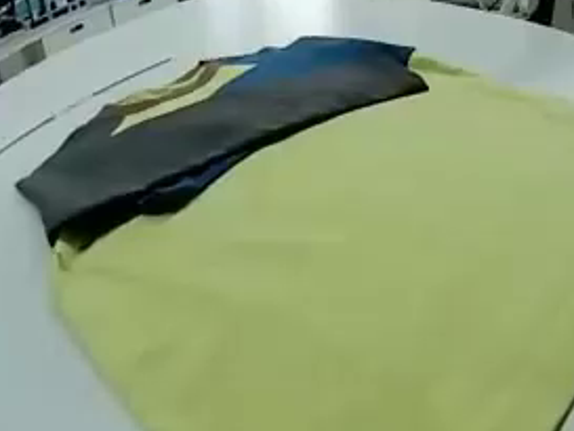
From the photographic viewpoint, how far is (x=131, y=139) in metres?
0.333

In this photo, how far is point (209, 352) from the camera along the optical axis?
162 millimetres

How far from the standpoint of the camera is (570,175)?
22.2 centimetres

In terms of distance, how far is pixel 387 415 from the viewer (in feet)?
0.422

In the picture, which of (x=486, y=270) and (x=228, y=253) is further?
(x=228, y=253)

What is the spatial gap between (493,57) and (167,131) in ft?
1.053

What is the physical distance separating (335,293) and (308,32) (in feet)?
1.495

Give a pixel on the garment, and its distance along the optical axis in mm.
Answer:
[219,122], 321 mm

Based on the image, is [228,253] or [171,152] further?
[171,152]

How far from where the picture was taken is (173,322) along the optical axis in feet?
0.579

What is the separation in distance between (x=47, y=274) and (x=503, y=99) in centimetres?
33.7

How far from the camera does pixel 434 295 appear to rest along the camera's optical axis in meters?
0.166

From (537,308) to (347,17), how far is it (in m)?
0.560

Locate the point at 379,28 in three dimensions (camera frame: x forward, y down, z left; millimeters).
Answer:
(533, -245, -103)

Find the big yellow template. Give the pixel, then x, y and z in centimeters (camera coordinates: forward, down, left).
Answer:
[379, 291], at (17.2, 3.0, -3.7)

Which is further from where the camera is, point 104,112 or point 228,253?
point 104,112

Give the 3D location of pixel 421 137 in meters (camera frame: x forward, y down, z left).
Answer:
(0.270, -0.051, -0.082)

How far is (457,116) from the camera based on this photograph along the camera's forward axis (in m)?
0.292

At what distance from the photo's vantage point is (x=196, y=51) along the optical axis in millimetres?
552
